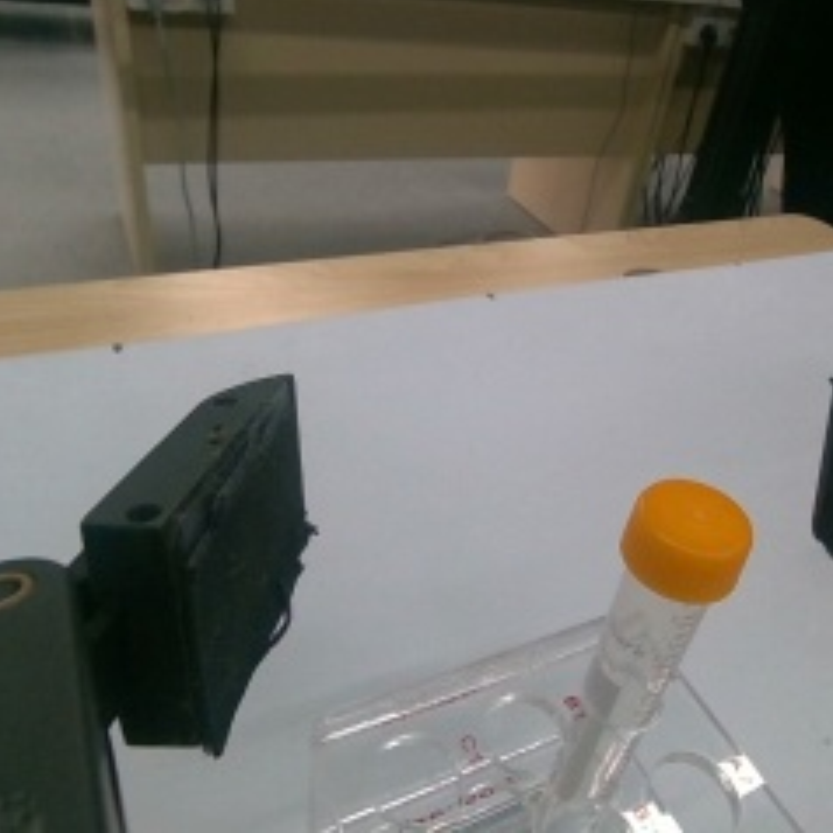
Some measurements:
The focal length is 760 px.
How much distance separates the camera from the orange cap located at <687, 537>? 5.0 inches
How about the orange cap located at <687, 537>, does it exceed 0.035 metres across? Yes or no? No
